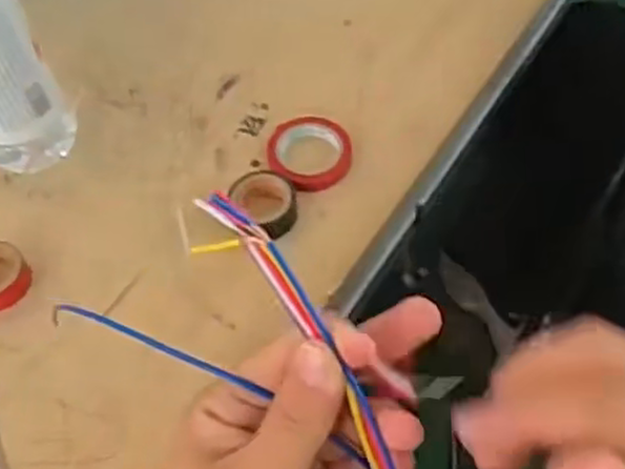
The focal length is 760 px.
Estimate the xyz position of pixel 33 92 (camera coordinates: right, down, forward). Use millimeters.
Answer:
(-170, -88, 458)

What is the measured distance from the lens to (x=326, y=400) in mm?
245

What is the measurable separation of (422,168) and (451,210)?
74.9cm

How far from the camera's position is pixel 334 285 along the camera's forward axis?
1.465 ft

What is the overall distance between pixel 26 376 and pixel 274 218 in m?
0.163

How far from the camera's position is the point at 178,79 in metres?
0.541

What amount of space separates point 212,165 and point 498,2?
0.254 metres

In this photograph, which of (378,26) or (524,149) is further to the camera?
(524,149)

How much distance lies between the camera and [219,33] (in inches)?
22.33

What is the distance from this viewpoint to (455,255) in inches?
47.17

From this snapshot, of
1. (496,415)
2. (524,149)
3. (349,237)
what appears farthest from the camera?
(524,149)

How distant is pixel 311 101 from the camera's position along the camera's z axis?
0.527 m

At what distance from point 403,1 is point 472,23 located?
0.055m

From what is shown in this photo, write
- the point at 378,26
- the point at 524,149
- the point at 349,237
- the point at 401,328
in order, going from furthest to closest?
the point at 524,149, the point at 378,26, the point at 349,237, the point at 401,328

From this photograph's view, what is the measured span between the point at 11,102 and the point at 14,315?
12.5 cm

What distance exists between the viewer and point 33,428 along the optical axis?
0.410 meters

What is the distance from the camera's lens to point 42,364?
1.403 feet

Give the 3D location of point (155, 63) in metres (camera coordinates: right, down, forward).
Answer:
(-0.115, -0.127, 0.553)

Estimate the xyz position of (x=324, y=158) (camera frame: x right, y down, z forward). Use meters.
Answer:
(0.008, -0.050, 0.487)

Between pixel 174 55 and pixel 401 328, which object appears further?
pixel 174 55

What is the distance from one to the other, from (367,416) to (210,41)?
0.387m

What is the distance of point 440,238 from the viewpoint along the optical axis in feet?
4.004

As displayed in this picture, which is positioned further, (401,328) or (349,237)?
(349,237)
